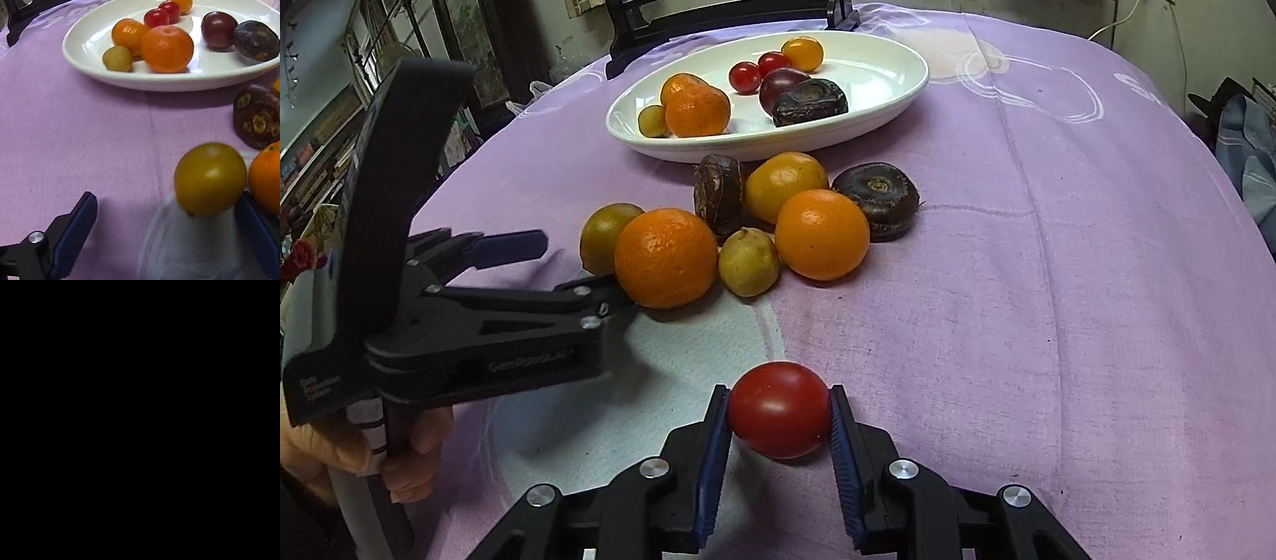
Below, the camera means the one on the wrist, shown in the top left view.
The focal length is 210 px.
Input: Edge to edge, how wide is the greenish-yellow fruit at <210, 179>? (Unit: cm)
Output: 3.7
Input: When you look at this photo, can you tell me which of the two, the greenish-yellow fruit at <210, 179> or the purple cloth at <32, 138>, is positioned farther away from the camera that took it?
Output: purple cloth
